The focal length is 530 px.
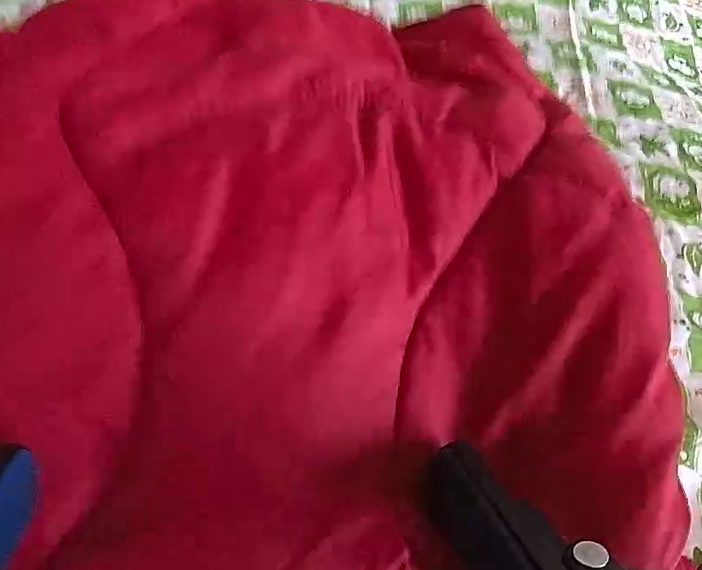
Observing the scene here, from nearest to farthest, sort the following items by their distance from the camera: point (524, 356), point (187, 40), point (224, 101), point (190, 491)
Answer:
point (190, 491)
point (524, 356)
point (224, 101)
point (187, 40)

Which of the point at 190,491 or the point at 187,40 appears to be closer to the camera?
the point at 190,491

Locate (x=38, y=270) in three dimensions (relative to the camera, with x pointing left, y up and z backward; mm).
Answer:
(80, 4, -118)

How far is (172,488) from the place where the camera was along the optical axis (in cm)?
10.3

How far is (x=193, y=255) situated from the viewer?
0.12 metres

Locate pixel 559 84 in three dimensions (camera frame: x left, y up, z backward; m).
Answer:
(-0.151, 0.136, -0.328)

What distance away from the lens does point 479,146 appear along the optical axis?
165 millimetres

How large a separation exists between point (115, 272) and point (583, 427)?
120 mm

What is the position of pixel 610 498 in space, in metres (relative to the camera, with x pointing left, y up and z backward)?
(-0.061, -0.046, -0.101)

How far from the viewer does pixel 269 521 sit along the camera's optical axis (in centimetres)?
10.1

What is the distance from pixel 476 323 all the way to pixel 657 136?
257 mm

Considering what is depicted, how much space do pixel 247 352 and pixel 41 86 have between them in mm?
145

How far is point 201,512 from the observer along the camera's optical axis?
0.10 m

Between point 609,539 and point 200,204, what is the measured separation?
0.13m

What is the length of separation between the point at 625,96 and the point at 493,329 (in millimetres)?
285

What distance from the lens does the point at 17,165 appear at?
0.455ft

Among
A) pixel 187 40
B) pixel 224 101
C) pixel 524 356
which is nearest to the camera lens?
pixel 524 356

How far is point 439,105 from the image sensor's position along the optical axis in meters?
0.18

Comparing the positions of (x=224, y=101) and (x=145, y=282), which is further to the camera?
(x=224, y=101)

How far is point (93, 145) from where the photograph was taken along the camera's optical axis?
0.15 m

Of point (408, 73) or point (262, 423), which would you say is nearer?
point (262, 423)

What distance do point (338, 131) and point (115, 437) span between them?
107 mm

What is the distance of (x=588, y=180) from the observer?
15.6 centimetres
